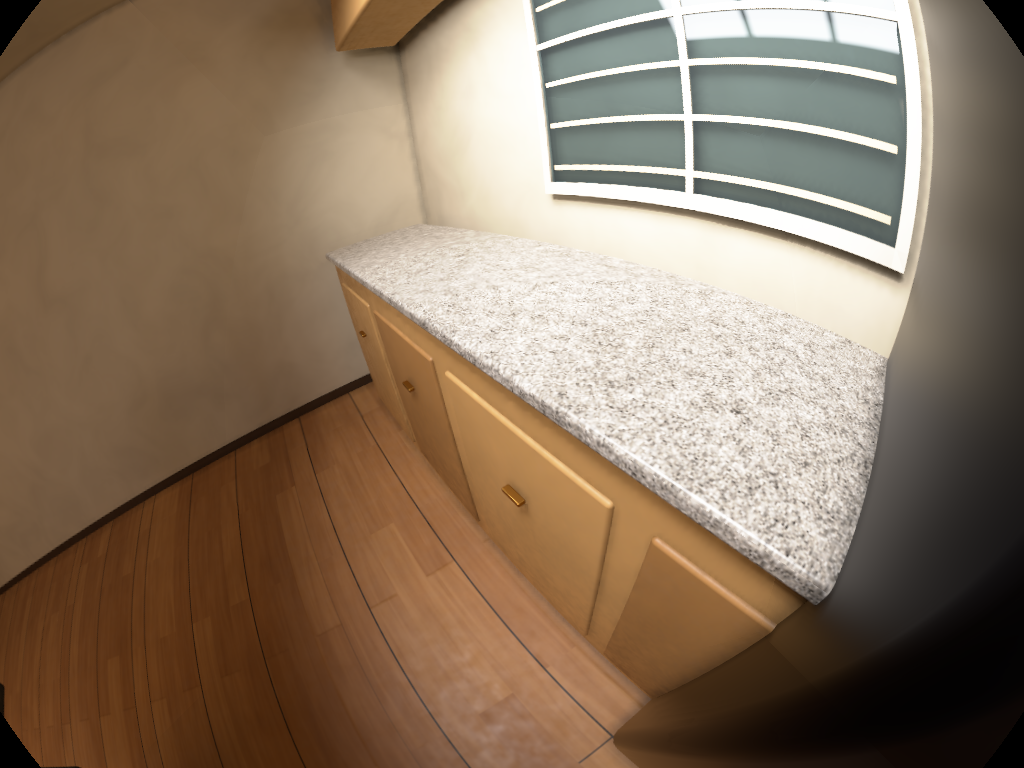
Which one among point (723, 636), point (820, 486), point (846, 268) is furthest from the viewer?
point (846, 268)

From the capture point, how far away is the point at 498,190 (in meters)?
1.354

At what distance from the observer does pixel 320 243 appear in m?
1.686

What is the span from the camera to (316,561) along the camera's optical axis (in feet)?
3.897

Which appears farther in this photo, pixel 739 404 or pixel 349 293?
pixel 349 293

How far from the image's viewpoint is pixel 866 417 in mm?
332

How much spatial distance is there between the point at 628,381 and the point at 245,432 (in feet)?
7.340

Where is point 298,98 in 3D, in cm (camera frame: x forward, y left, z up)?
(123.2, 108.4, 144.9)

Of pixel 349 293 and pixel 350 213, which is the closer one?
pixel 349 293

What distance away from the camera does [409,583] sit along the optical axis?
43.91 inches

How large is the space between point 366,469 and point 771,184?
5.934 ft

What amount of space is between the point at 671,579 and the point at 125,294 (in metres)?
2.379

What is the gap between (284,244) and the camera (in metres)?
1.564

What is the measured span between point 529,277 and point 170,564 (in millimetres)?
2095

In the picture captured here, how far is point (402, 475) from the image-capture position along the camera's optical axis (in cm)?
155.0

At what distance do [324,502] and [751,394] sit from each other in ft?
5.361

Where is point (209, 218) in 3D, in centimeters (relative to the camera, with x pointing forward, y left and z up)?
(124.5, 150.0, 82.0)

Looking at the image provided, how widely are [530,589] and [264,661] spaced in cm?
101.4

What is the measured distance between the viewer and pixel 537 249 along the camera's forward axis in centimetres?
104.9

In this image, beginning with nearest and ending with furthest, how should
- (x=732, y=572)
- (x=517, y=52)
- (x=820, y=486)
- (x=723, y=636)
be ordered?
(x=820, y=486) → (x=732, y=572) → (x=723, y=636) → (x=517, y=52)

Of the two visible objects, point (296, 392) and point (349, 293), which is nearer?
point (349, 293)

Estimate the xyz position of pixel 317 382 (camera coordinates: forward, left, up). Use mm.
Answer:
(2001, 1175, 9)

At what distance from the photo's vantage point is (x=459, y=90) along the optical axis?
3.985ft
